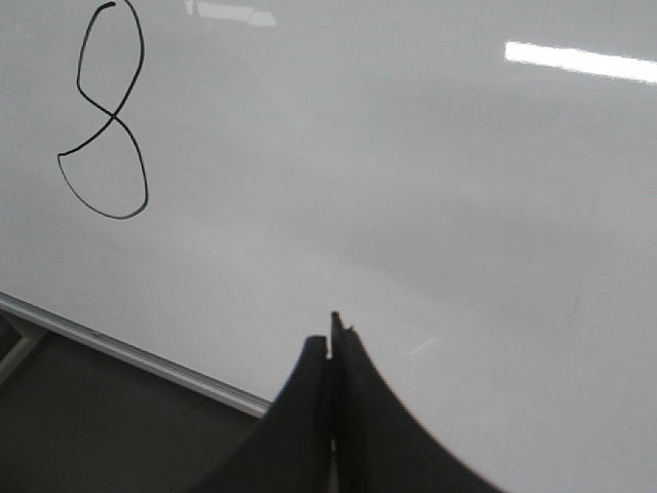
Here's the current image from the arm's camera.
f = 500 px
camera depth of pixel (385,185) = 32.2 cm
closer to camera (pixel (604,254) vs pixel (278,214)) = pixel (604,254)
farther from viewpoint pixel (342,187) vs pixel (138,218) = pixel (138,218)
